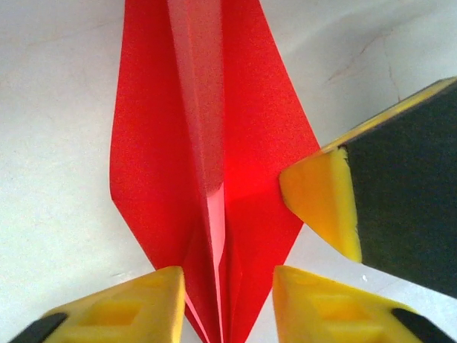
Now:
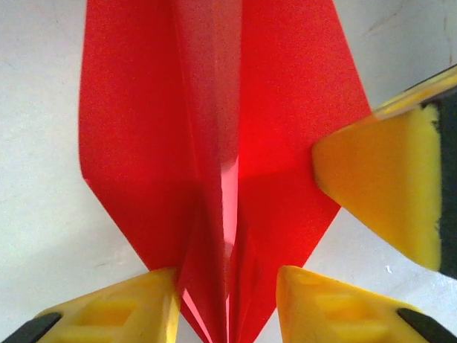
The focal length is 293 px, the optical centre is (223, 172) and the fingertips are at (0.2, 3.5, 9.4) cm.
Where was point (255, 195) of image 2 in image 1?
[240, 213]
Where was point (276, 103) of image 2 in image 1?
[252, 141]
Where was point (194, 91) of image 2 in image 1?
[191, 133]
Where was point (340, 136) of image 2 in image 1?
[295, 167]
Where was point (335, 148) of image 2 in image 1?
[292, 175]
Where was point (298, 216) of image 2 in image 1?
[274, 229]
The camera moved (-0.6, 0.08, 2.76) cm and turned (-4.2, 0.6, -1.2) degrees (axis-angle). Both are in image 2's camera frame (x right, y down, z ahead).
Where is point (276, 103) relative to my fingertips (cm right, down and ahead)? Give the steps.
In image 1: (252, 141)
Lens distortion: small
With the camera's turn undone = (252, 141) rotated by (4.2, -0.6, 1.2) degrees = (250, 120)
Disparity in x = 250 - 276 = -26 px
Pixels from centre = 250 - 223 = 27 px
Depth = (focal length * move right - pixels from centre * move ahead) / disparity = (293 * (-0.6) - 27 * 2.76) / (-26) = (-175.8 - 74.52) / (-26) = -250.32 / (-26) = 9.6 cm
Right of the camera = (x - centre x) * depth / focal length = (276 - 223) * 9.6 / 293 = 1.7 cm
Down from the camera = (y - centre y) * depth / focal length = (103 - 172) * 9.6 / 293 = -2.3 cm
Offset = (right, down, depth) - fingertips = (1.7, -2.3, 9.6) - (0.2, 3.5, 9.4) = (1.5, -5.8, 0.2) cm
Between the fingers? no
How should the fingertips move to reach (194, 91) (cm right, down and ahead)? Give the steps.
In image 1: (191, 133)
Lens distortion: small
With the camera's turn undone = (191, 133) rotated by (4.2, -0.6, 1.2) degrees = (189, 110)
Disparity in y = 110 - 91 = 19 px
Pixels from centre = 110 - 172 = -62 px
Depth = (focal length * move down - pixels from centre * move ahead) / disparity = (293 * 0.08 - (-62) * 2.76) / 19 = (23.44 - (-171.12)) / 19 = 194.56 / 19 = 10.2 cm
Right of the camera = (x - centre x) * depth / focal length = (194 - 223) * 10.2 / 293 = -1.0 cm
Down from the camera = (y - centre y) * depth / focal length = (91 - 172) * 10.2 / 293 = -2.8 cm
Offset = (right, down, depth) - fingertips = (-1.0, -2.8, 10.2) - (0.2, 3.5, 9.4) = (-1.2, -6.3, 0.8) cm
Between the fingers? no
